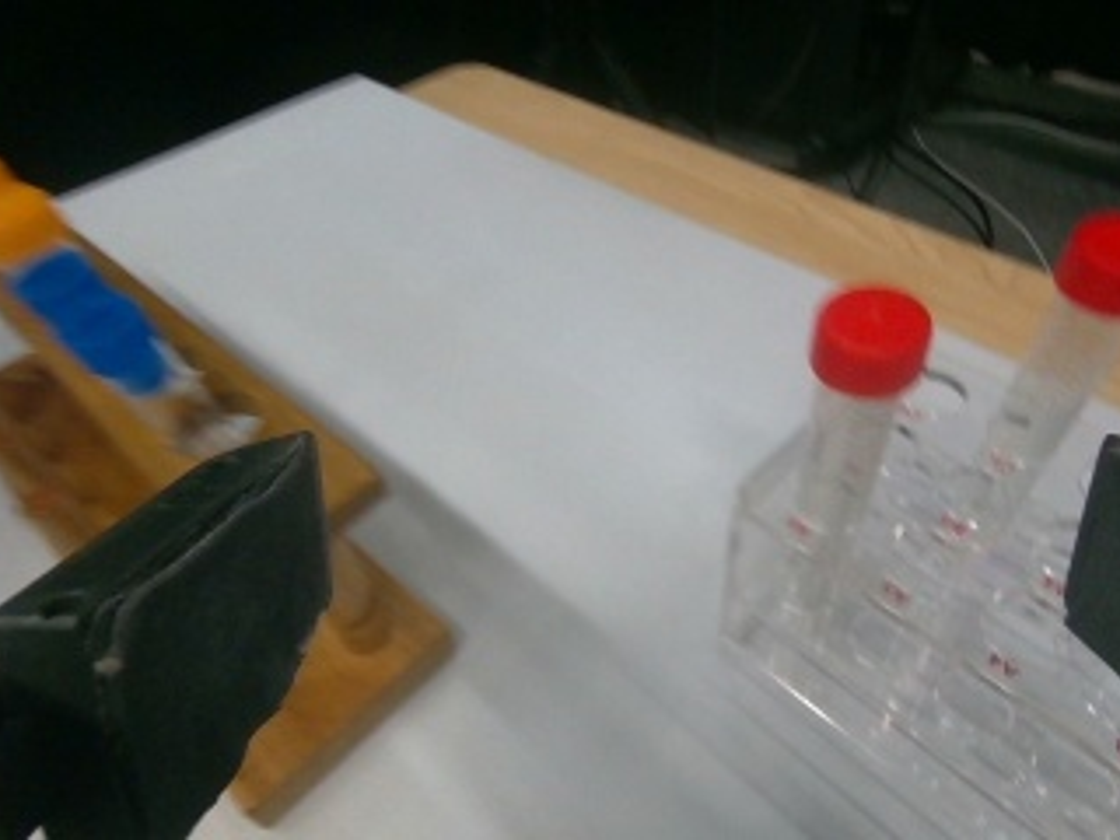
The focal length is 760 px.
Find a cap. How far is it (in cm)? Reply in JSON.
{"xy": [873, 323], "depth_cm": 13.5}
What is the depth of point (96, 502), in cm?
26.4
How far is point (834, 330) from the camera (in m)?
0.136
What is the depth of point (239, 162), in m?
0.464
